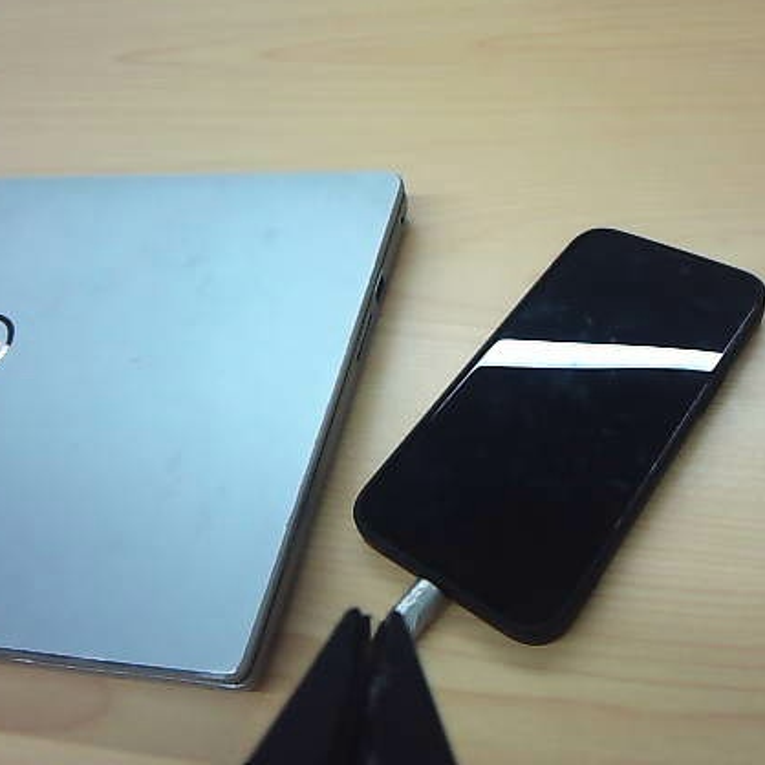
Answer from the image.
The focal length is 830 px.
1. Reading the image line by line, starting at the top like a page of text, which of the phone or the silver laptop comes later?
The phone.
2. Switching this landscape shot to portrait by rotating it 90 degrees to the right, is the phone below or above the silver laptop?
Below.
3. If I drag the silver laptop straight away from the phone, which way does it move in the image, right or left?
Left.
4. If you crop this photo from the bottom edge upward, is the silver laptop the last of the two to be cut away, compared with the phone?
Yes.
